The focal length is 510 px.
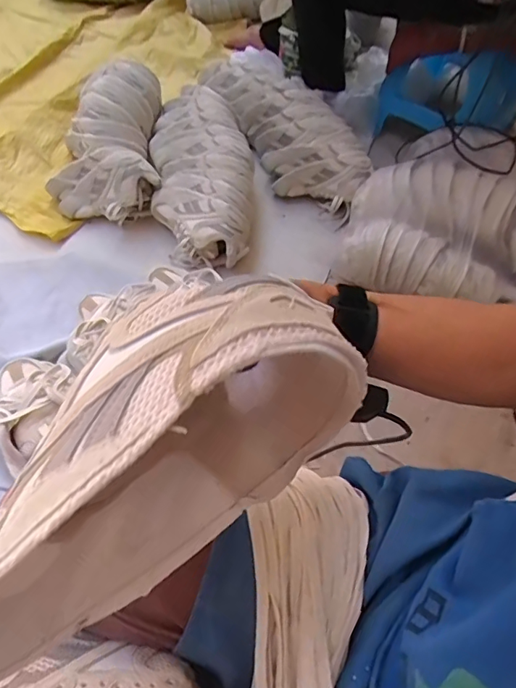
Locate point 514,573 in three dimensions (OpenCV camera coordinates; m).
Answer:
(0.129, 0.116, 0.256)

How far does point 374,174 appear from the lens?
1097mm

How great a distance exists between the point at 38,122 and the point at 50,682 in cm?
129.9

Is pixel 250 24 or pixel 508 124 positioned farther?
pixel 250 24

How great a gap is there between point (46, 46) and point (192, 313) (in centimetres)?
163.7

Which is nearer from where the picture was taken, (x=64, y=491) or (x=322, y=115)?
(x=64, y=491)

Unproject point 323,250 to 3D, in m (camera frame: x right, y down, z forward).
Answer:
(0.130, -0.185, 1.001)

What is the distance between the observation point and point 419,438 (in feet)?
2.801

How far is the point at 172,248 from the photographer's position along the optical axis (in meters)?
1.049

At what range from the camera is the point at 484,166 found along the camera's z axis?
104.6 centimetres

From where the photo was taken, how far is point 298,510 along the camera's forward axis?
368 mm

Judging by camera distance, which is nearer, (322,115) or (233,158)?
(233,158)

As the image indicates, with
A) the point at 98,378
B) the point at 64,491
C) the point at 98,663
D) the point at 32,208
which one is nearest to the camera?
the point at 64,491

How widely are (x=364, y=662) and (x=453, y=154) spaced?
987 millimetres

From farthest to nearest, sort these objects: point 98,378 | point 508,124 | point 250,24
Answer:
point 250,24 > point 508,124 > point 98,378

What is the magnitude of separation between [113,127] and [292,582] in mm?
1044

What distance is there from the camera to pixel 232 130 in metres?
1.114

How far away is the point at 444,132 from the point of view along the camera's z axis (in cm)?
113.5

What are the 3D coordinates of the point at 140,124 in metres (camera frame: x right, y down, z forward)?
(-0.269, -0.505, 1.166)

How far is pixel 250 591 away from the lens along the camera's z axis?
0.341 meters

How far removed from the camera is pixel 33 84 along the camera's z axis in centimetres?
141.3

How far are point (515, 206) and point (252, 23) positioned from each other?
1.161 metres

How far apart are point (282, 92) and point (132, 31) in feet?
2.207
